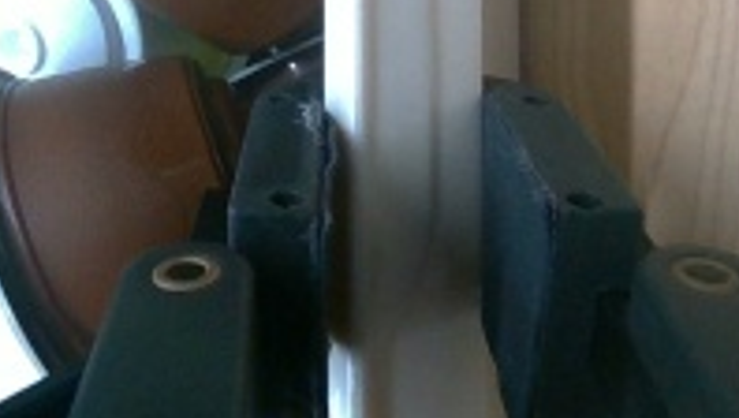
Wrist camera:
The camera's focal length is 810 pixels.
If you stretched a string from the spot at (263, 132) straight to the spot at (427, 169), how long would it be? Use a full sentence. Taking depth into account, the spot at (263, 132) and the spot at (427, 169) are 0.018m apart.
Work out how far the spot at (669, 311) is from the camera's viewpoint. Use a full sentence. The estimated depth of the spot at (669, 311) from the camera is 0.066m.
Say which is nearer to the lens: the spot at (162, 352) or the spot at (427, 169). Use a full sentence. Looking at the spot at (162, 352) and the spot at (427, 169), what sits nearer the lens is the spot at (162, 352).
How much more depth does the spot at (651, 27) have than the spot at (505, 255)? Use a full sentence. The spot at (651, 27) sits deeper in the scene than the spot at (505, 255), by 0.039m.
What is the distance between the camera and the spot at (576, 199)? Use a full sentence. The distance between the lens and the spot at (576, 199) is 0.074m.
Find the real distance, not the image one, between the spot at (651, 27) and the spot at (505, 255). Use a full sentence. The distance separating the spot at (651, 27) and the spot at (505, 255) is roughly 0.058m.
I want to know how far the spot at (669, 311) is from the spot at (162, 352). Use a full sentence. Taking depth into account, the spot at (669, 311) and the spot at (162, 352) are 0.040m apart.
